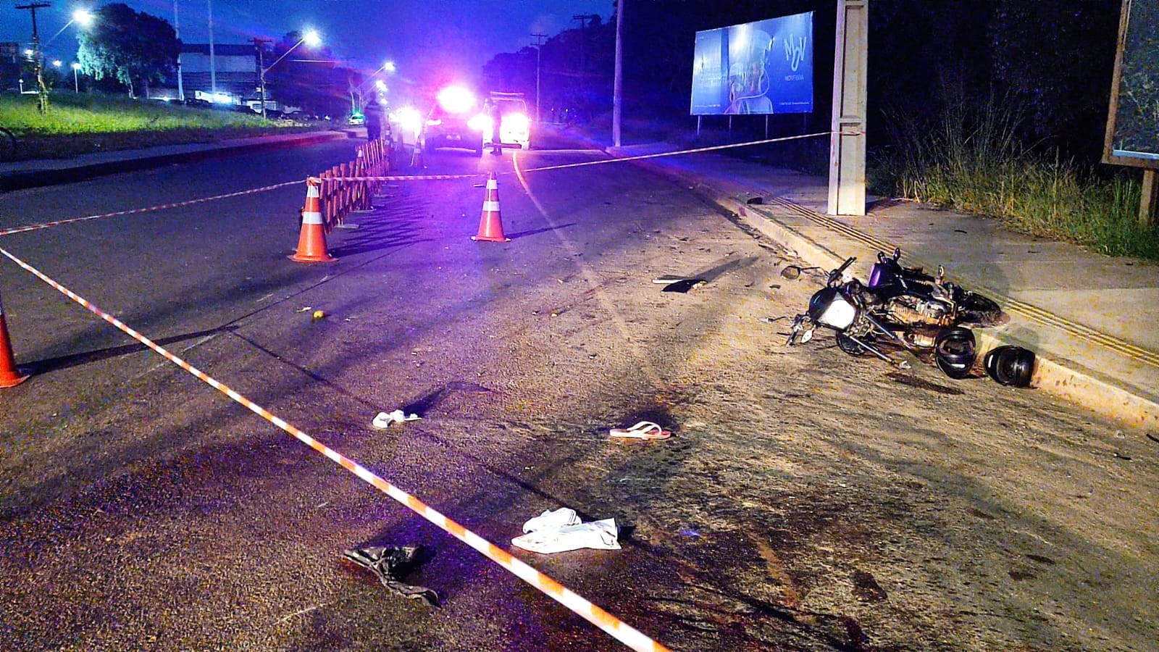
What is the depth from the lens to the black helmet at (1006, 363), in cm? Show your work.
Opposite edges: (982, 364), (1035, 364)
Actual size parallel to the image plane ≈ 36.7 cm
Apparent size = 1035 − 982 = 53 px
Focal length ≈ 990 px
Depth = focal length × actual size ÷ apparent size = 990 × 36.7 ÷ 53 = 685.5 cm
